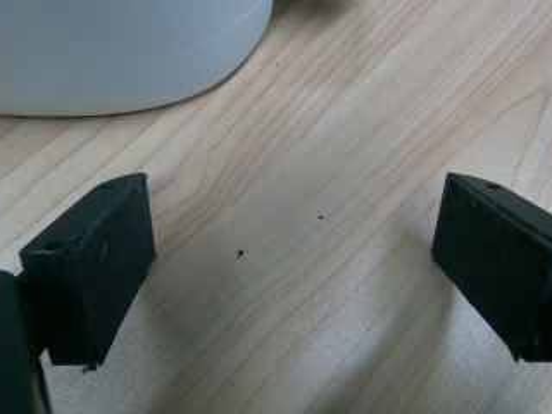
- What's the camera's distance to the spot at (199, 238) (cm)? A rough figure will do. Answer in JSON.
- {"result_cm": 11}
- How far is the spot at (16, 128) from where the picture was taken (cm)? A rough figure will do. Answer in JSON.
- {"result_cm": 12}
- What's the z-distance of the spot at (87, 26) from the camera (cm)? A rough figure will do. Answer in JSON.
- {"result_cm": 9}
- what is distance of the spot at (523, 225) to the camera
Answer in cm. A rough figure will do. Answer in JSON.
- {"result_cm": 7}
- At what distance from the camera does the spot at (121, 366) appear (cm)? A rough figure will do. Answer in JSON.
- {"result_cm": 9}
- Please tell me the depth of the spot at (504, 290) as seen from the camera. Answer in cm. A rough figure will do. Answer in JSON.
- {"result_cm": 7}
